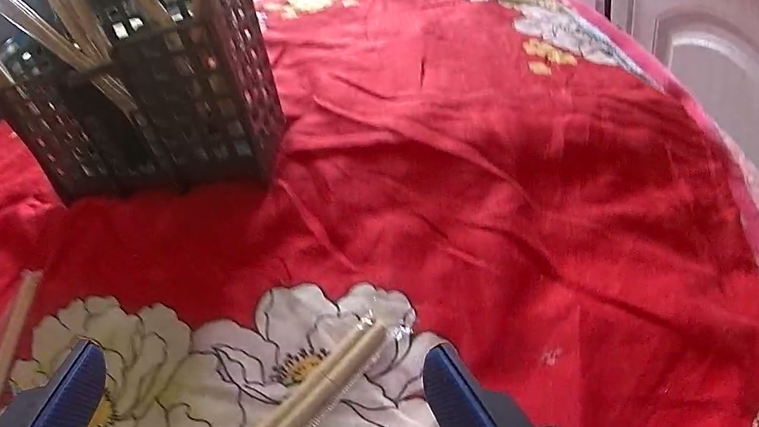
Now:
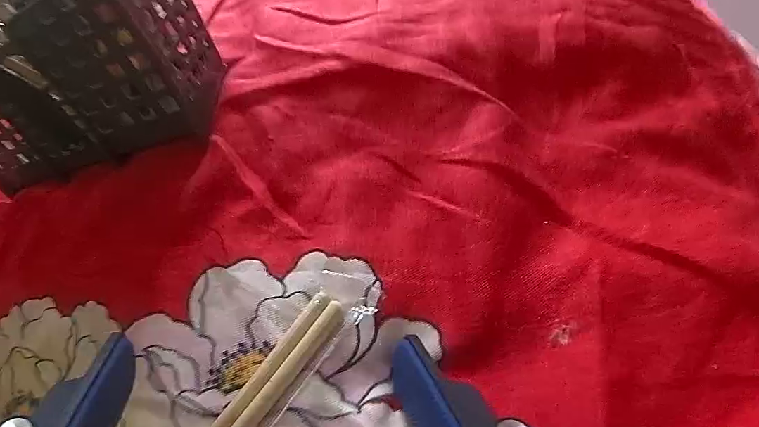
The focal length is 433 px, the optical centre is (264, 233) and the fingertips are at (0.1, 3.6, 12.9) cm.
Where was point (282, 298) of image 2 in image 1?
[337, 317]
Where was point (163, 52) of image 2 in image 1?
[247, 102]
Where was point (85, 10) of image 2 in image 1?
[191, 54]
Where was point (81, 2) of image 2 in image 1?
[188, 46]
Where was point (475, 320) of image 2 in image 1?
[485, 343]
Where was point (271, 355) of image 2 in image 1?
[326, 360]
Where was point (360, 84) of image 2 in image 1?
[407, 156]
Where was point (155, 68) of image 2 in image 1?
[239, 116]
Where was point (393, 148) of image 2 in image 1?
[430, 211]
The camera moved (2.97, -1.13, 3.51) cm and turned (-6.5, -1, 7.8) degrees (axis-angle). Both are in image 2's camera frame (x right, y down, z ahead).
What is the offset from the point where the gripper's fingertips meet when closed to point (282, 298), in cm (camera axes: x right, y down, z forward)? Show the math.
Match in image 1: (337, 317)
Lens distortion: small
With the camera's turn undone = (337, 317) rotated by (6.5, 1, -7.8) degrees = (351, 256)
Disparity in x = 351 − 282 = 69 px
Pixels from centre = 351 − 264 = 87 px
Depth = (focal length × move right − pixels from centre × move ahead) ÷ disparity = (433 × 2.97 − 87 × 3.51) ÷ 69 = (1286.01 − 305.37) ÷ 69 = 980.64 ÷ 69 = 14.2 cm
Right of the camera = (x − centre x) × depth ÷ focal length = (282 − 264) × 14.2 ÷ 433 = 0.6 cm
Down from the camera = (y − centre y) × depth ÷ focal length = (298 − 233) × 14.2 ÷ 433 = 2.1 cm
From the fingertips = (right, down, depth) − fingertips = (0.6, 2.1, 14.2) − (0.1, 3.6, 12.9) = (0.5, -1.5, 1.3) cm
Between the fingers? no
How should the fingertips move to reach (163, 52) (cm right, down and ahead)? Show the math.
Match in image 1: (247, 102)
Lens distortion: too large to triangulate
Estimated depth ≈ 18.2 cm
Right of the camera ≈ -4.6 cm
Down from the camera ≈ -8.3 cm
From the fingertips = (right, down, depth) − fingertips = (-4.6, -8.3, 18.2) − (0.1, 3.6, 12.9) = (-4.7, -11.9, 5.3) cm
Between the fingers? no
